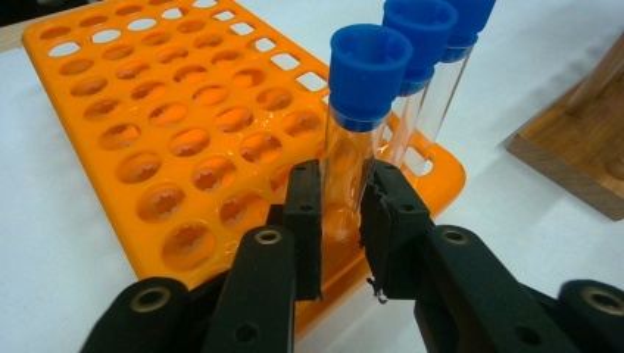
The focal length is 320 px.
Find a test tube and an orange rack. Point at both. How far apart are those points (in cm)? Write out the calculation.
Test tube: pixel (371, 49), depth ≈ 6.0 cm
Orange rack: pixel (187, 91), depth ≈ 15.9 cm
Difference in the image plane ≈ 7.6 cm
Depth difference = 15.9 - 6.0 = 9.9 cm
Distance = √(difference in the image plane² + depth difference²) = √(7.6² + 9.9²) = 12.5 cm
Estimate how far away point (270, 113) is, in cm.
15.0
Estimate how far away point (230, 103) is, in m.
0.154
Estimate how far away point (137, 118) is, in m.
0.148
